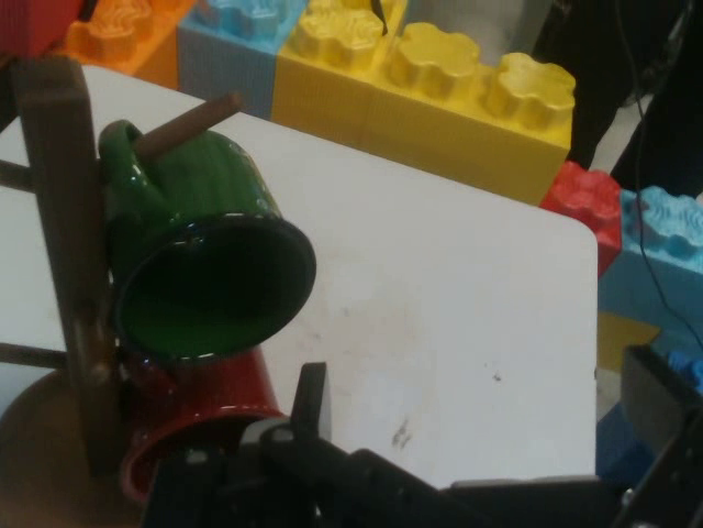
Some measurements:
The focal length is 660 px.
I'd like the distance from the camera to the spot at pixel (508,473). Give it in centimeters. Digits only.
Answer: 51.5
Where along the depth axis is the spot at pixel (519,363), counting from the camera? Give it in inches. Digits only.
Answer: 23.0
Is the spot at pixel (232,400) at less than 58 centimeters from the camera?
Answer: yes
